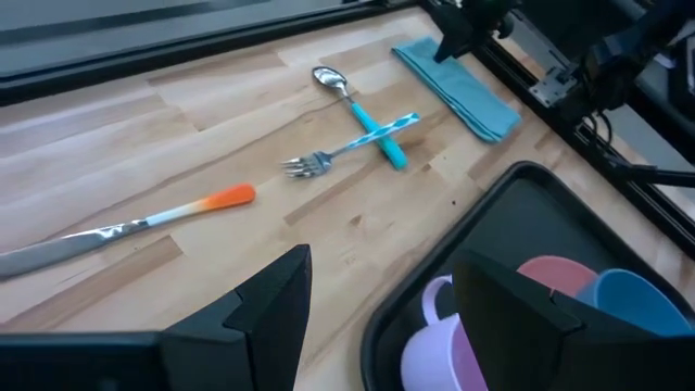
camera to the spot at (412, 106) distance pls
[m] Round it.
0.54 meters.

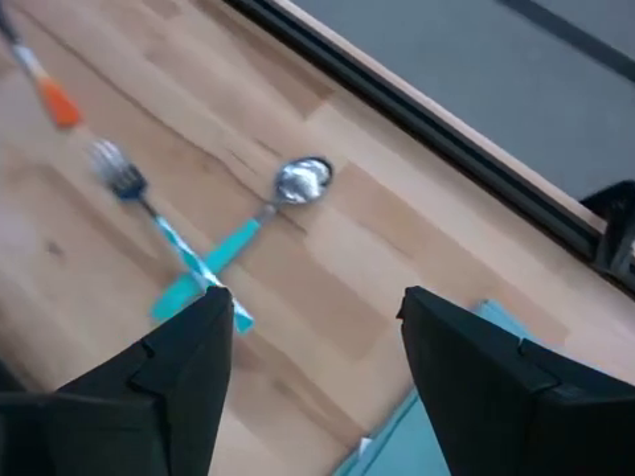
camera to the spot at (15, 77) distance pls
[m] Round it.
0.38 meters.

